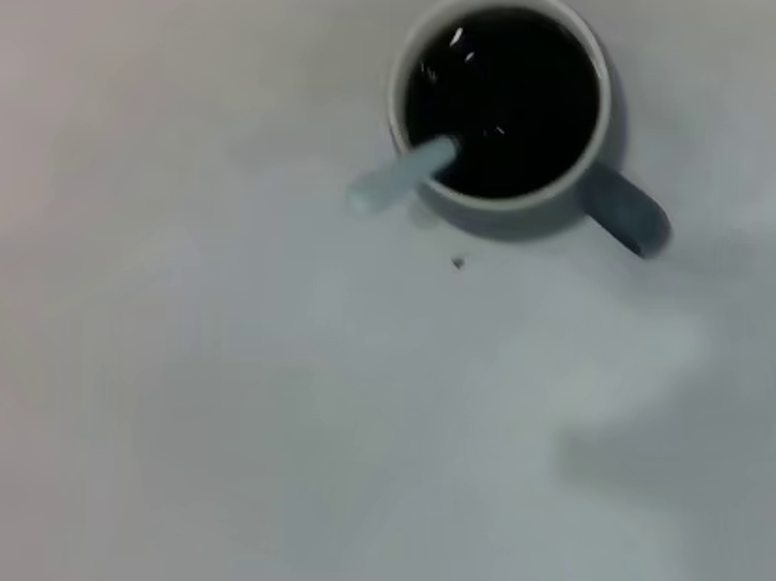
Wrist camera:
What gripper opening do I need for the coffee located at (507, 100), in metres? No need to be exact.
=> 0.07 m
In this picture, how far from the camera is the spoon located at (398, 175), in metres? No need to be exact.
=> 0.42 m
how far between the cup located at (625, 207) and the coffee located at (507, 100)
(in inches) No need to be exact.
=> 3 in
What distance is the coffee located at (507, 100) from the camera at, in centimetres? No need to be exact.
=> 44 cm
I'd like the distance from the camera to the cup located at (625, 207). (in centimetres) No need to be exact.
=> 41 cm
